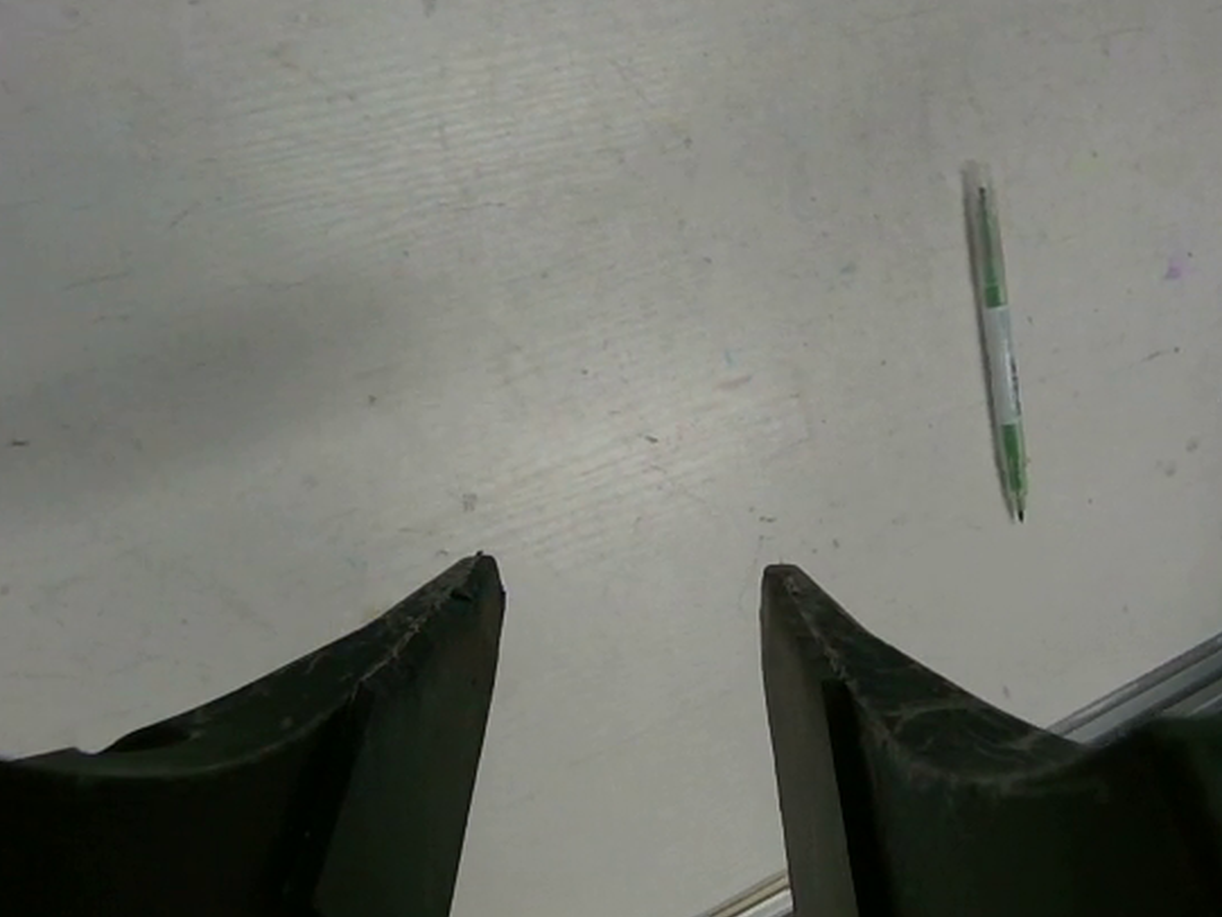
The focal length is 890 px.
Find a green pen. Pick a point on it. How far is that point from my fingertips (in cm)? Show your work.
Where the fingertips would meet: at (626, 582), depth: about 14.9 cm
Green pen: at (983, 236), depth: about 34.0 cm
Forward = object depth - fingertip depth = 34.0 - 14.9 = 19.1 cm
Right of the fingertips: about 13.1 cm
Down from the fingertips: about -11.2 cm
Straight-line distance = sqrt(forward^2 + right^2 + down^2) = sqrt(19.1^2 + 13.1^2 + (-11.2)^2) = 25.7 cm
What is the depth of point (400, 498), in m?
0.285
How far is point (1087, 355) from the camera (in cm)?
37.3
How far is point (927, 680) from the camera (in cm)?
9.3
